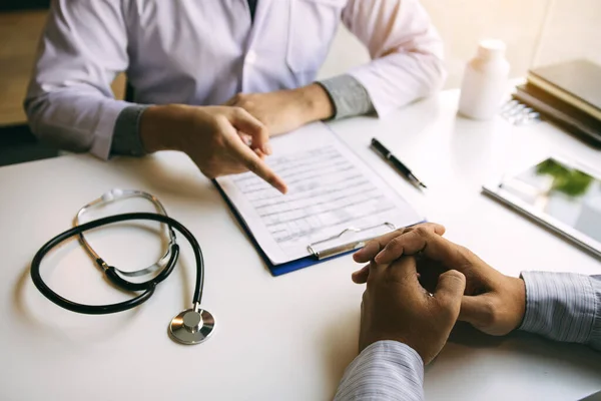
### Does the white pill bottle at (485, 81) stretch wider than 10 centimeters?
no

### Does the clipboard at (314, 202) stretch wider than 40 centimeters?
no

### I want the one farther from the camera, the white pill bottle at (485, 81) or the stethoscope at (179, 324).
the white pill bottle

